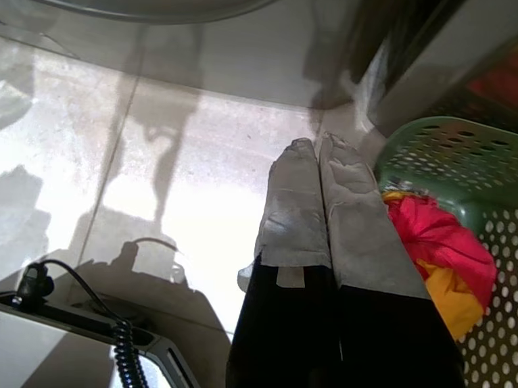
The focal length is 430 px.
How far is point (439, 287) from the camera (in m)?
0.604
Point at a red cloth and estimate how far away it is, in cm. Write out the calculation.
Pixel: (441, 241)
Edge pixels: (388, 201), (492, 285)
Size in pixels = sqrt((492 - 388)^2 + (285 - 201)^2) = 134 px
Physical size ≈ 18.3 cm
Depth = focal length * physical size / size in pixels = 430 * 18.3 / 134 = 58.7 cm
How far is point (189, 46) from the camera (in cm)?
53.0
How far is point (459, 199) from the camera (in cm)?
69.7
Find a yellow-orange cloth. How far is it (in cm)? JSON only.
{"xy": [454, 304], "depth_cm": 60.0}
